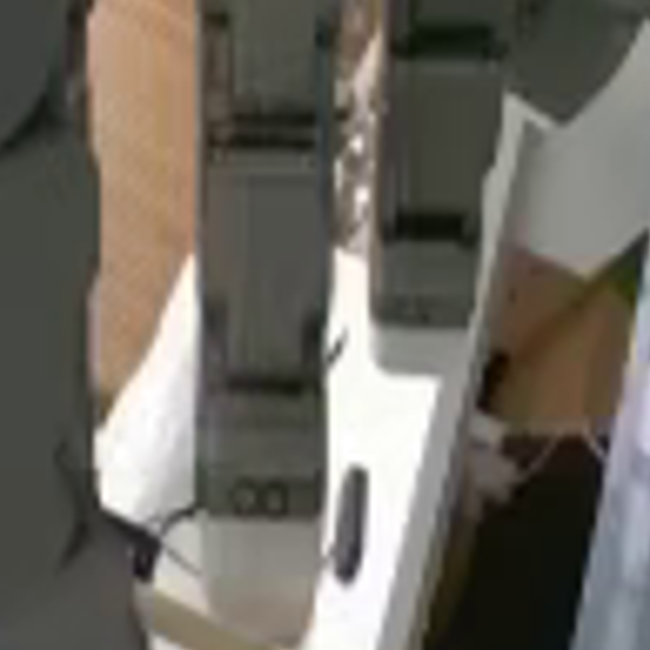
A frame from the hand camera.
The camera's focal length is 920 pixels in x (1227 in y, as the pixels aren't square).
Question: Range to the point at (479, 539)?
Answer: 1.023 meters or so.

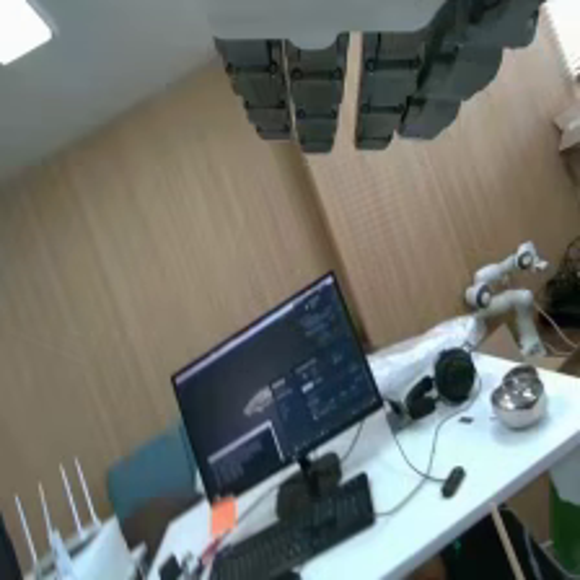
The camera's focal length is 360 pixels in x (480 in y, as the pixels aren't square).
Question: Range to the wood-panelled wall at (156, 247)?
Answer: 2.656 meters or so.

